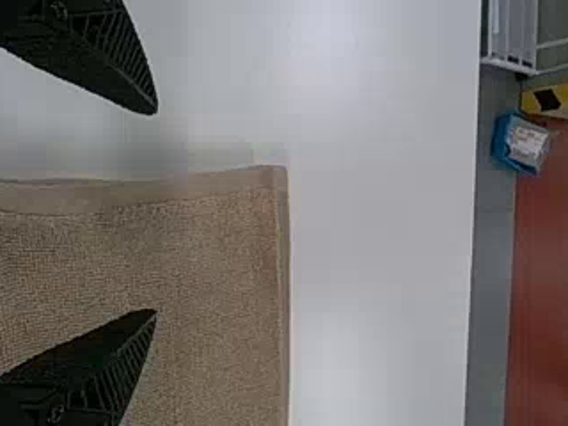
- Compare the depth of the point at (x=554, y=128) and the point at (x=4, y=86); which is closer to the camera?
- the point at (x=4, y=86)
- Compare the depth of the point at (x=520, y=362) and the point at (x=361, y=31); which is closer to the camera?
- the point at (x=361, y=31)
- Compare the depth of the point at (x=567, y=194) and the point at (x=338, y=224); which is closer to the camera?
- the point at (x=338, y=224)
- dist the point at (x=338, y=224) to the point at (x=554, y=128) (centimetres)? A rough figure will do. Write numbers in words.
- two hundred twenty-six centimetres
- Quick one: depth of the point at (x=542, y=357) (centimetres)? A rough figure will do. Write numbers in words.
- two hundred thirteen centimetres
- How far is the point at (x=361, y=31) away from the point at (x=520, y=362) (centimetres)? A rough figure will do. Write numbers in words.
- two hundred thirty-one centimetres
